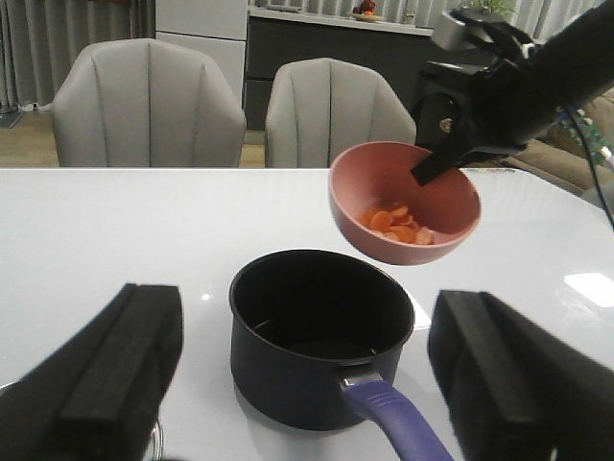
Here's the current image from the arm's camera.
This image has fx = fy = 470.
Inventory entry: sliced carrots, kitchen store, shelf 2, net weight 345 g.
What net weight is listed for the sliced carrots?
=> 345 g
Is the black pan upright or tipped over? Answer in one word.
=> Upright
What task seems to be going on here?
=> Pouring food into a pot
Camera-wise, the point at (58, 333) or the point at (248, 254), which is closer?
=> the point at (58, 333)
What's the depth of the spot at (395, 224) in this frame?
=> 43.8 cm
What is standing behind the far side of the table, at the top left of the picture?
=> It is a chair with a light grey back.
